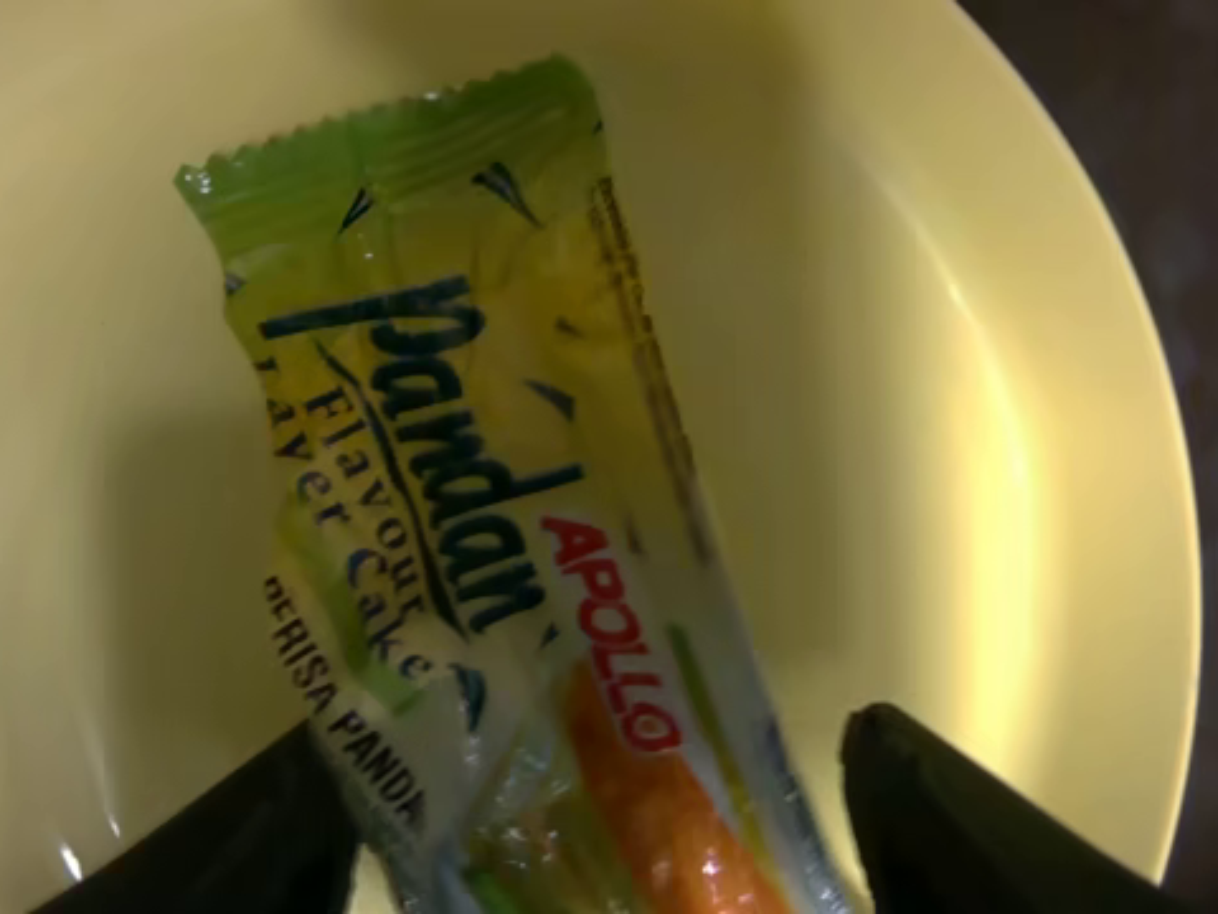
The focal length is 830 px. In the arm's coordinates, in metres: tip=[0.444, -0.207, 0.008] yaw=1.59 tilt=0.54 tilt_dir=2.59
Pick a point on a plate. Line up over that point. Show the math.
Plate: pixel (29, 684)
Where the gripper would land: (589, 750)
Error right in the picture ~ -0.061 m
Error up in the picture ~ 0.008 m
Picture right, in the arm's axes = (cos(yaw), sin(yaw)) = (cos(1.59), sin(1.59)) = (-0.019, 1.000)
Picture up, in the arm's axes = (-sin(yaw), cos(yaw)) = (-1.000, -0.019)
Move = error right * picture right + error up * picture up = -0.061 * (-0.019, 1.000) + 0.008 * (-1.000, -0.019) = (-0.007, -0.061) m
Goal = tip + move = (0.444, -0.207) + (-0.007, -0.061) = (0.437, -0.268) m
Distance to move = sqrt((-0.007)**2 + (-0.061)**2) = 0.061 m
Lined up before moving (within 0.02 m)? 0.061 >= 0.02, so no
